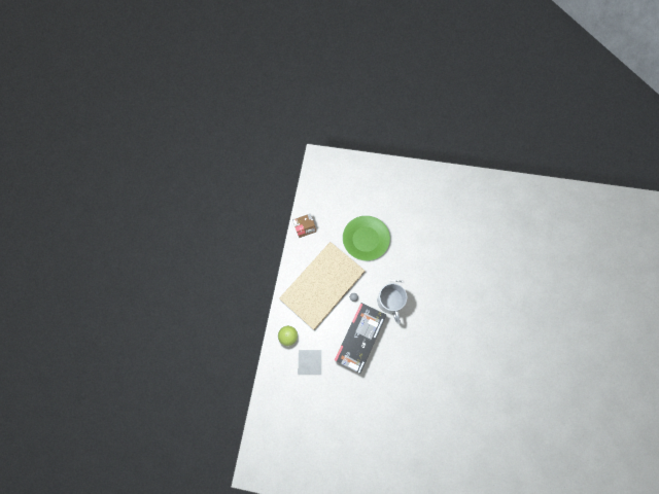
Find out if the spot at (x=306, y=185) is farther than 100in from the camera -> No.
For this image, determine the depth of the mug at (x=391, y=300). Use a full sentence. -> Seen from the camera, the mug at (x=391, y=300) lies at a depth of 44.7in.
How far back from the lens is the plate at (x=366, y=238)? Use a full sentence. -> Seen from the camera, the plate at (x=366, y=238) lies at a depth of 47.0in.
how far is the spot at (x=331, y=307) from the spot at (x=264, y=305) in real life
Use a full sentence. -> The direct distance between the spot at (x=264, y=305) and the spot at (x=331, y=307) works out to 35.2in.
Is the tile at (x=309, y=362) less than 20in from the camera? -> No.
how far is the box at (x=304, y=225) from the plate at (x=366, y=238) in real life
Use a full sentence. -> As the crow flies, the plate at (x=366, y=238) to the box at (x=304, y=225) is 8.0in.
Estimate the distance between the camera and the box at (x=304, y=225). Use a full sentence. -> The distance from the camera to the box at (x=304, y=225) comes out to 45.2in.
